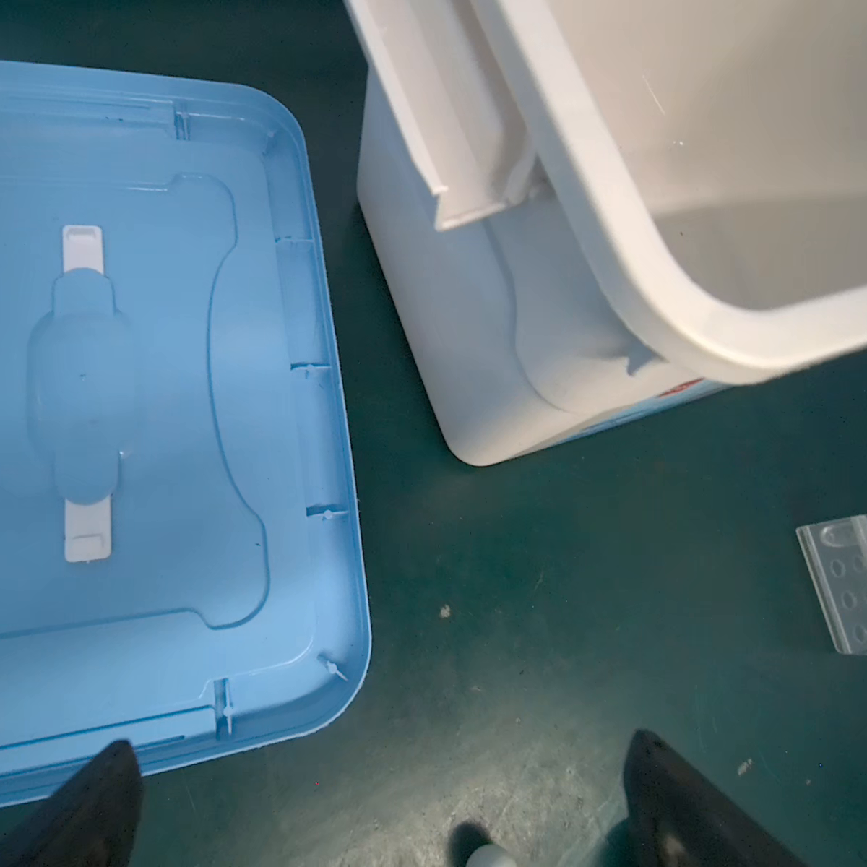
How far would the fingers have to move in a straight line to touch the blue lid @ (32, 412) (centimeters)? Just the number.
21.5
